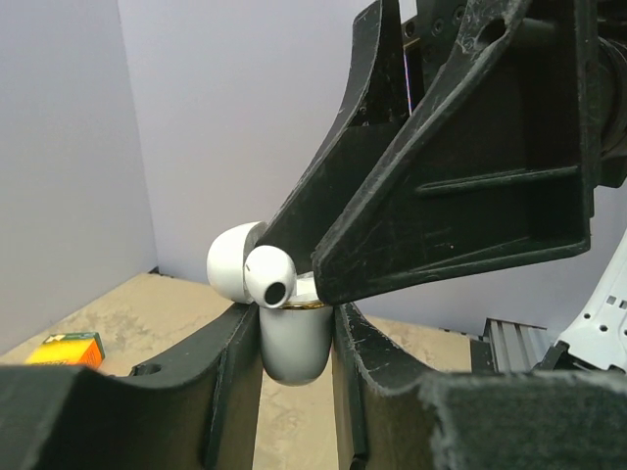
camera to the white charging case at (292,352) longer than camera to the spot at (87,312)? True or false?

False

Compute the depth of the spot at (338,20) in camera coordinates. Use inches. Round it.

23

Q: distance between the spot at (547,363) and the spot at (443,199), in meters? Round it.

0.37

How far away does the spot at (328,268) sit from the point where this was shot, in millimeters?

90

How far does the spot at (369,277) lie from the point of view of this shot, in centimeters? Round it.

9

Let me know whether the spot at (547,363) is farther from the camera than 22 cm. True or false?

True

